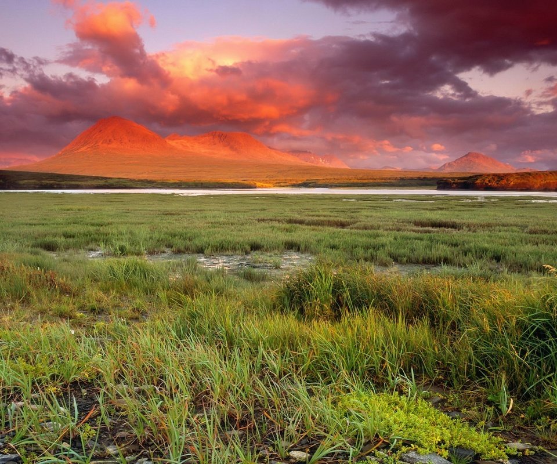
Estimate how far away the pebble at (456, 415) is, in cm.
304.3
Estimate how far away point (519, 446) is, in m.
2.62
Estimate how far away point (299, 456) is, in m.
2.50
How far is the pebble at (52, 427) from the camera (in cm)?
277.0
